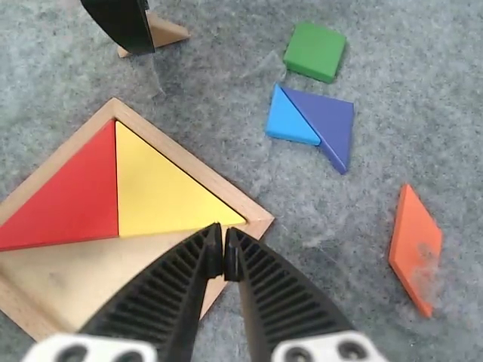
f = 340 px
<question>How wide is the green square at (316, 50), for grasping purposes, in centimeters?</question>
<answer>Somewhere near 3.6 centimeters.</answer>
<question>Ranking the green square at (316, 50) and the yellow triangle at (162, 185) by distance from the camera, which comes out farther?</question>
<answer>The farther one is the green square.</answer>
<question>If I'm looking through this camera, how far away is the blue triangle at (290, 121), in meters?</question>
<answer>Approximately 0.213 meters.</answer>
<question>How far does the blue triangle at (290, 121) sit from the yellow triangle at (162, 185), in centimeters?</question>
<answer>Around 8.8 centimeters.</answer>
